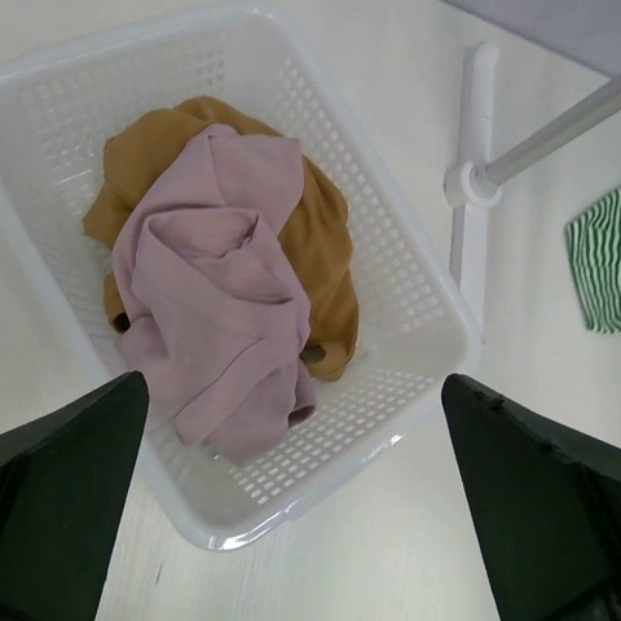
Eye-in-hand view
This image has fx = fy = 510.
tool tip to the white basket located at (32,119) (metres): 0.32
